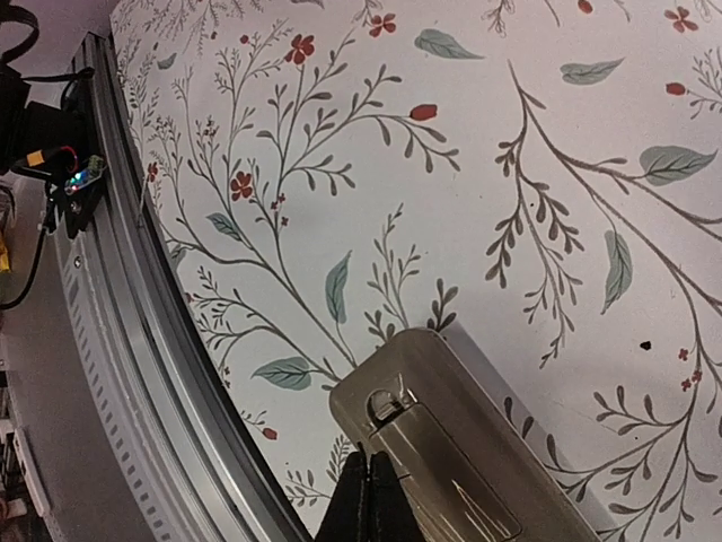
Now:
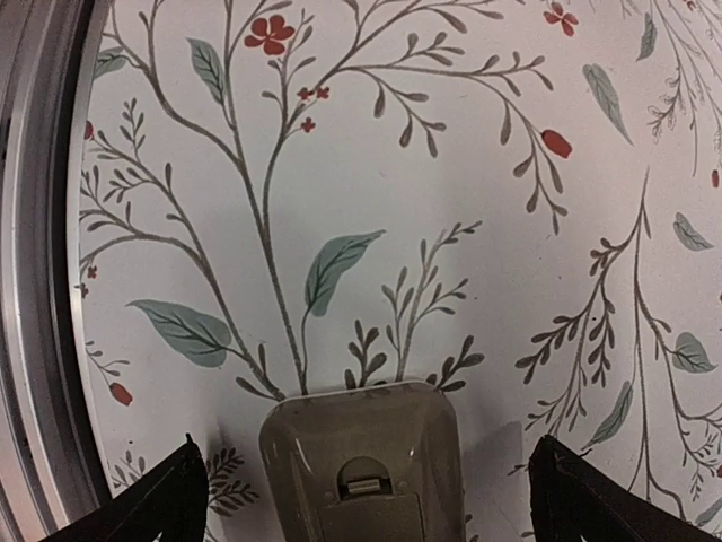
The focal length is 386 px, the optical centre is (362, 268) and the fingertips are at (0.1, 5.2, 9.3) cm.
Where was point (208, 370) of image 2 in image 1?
[306, 391]
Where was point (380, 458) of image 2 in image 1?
[383, 387]
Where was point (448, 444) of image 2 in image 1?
[433, 358]
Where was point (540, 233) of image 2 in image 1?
[447, 178]
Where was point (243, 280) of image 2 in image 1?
[297, 326]
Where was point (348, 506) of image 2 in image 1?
[384, 430]
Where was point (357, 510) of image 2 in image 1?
[390, 432]
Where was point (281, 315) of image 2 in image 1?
[325, 334]
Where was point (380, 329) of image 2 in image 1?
[380, 309]
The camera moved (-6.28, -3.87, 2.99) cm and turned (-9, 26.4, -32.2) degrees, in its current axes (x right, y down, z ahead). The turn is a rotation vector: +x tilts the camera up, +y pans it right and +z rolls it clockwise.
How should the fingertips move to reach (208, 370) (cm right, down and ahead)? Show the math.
Same point in image 1: (306, 391)
Lens distortion: large, but it mostly cancels out here
Corrected for the turn = (306, 391) rotated by (9, -26.4, 32.2) degrees = (54, 236)
Disparity in x = 54 - 208 = -154 px
Pixels from centre = 54 - 362 = -308 px
Depth = (focal length × move right - pixels from centre × move ahead) / disparity = (386 × (-6.28) - (-308) × 2.99) / (-154) = (-2424.08 - (-920.92)) / (-154) = -1503.16 / (-154) = 9.8 cm
Right of the camera ≈ -4.2 cm
Down from the camera ≈ 2.8 cm
Offset = (right, down, depth) - fingertips = (-4.2, 2.8, 9.8) - (0.1, 5.2, 9.3) = (-4.3, -2.4, 0.5) cm
Between the fingers? no
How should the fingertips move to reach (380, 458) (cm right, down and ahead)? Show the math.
Same point in image 1: (383, 387)
Lens distortion: large, but it mostly cancels out here
Corrected for the turn = (383, 387) rotated by (9, -26.4, 32.2) degrees = (150, 275)
Disparity in x = 150 - 380 = -230 px
Pixels from centre = 150 - 362 = -212 px
Depth = (focal length × move right - pixels from centre × move ahead) / disparity = (386 × (-6.28) - (-212) × 2.99) / (-230) = (-2424.08 - (-633.88)) / (-230) = -1790.2 / (-230) = 7.8 cm
Right of the camera ≈ 0.4 cm
Down from the camera ≈ 4.2 cm
Offset = (right, down, depth) - fingertips = (0.4, 4.2, 7.8) - (0.1, 5.2, 9.3) = (0.3, -1.0, -1.5) cm
Between the fingers? maybe
